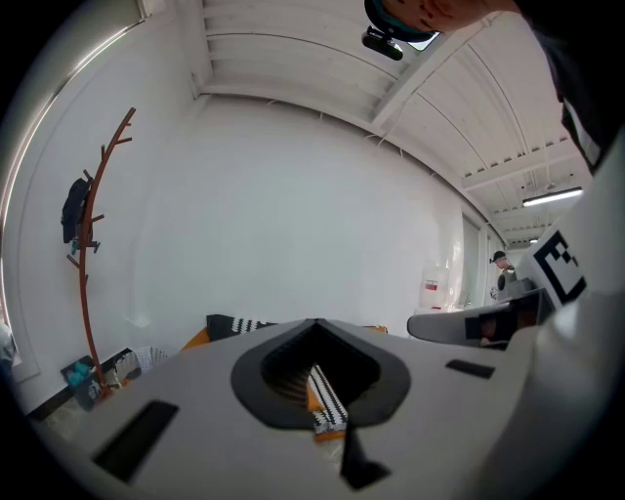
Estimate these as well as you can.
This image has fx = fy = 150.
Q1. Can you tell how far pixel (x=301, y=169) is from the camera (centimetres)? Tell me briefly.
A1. The distance from the camera to pixel (x=301, y=169) is 109.5 cm.

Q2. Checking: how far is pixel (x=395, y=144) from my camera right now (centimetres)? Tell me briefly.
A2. The camera sees pixel (x=395, y=144) at a depth of 125.8 cm.

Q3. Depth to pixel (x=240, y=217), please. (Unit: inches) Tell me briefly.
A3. Pixel (x=240, y=217) has a depth from the camera of 37.7 in.

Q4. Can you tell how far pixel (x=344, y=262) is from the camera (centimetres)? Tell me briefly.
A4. The estimated depth of pixel (x=344, y=262) from the camera is 111.9 cm.

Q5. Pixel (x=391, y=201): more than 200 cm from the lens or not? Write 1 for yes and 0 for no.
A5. 0

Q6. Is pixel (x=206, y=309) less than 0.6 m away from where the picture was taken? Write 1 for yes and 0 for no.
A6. 0

